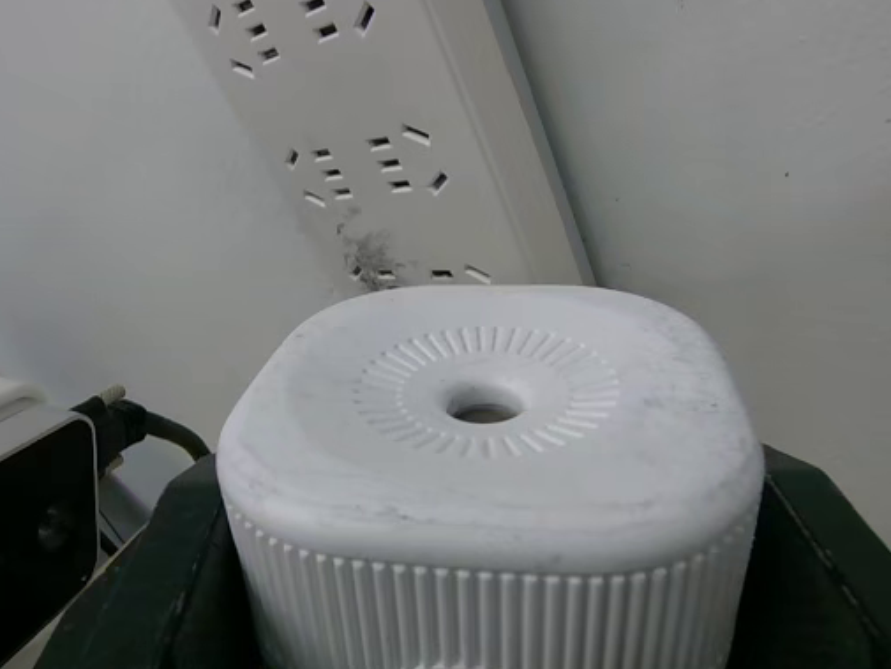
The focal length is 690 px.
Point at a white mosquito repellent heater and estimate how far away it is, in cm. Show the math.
Location: (491, 489)
Opposite edges: (237, 546), (748, 546)
Apparent size = 748 - 237 = 511 px
True size ~ 4.9 cm
Distance = focal length * true size / apparent size = 690 * 4.9 / 511 = 6.6 cm
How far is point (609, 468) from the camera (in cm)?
6.4
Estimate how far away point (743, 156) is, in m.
0.175
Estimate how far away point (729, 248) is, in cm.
19.3
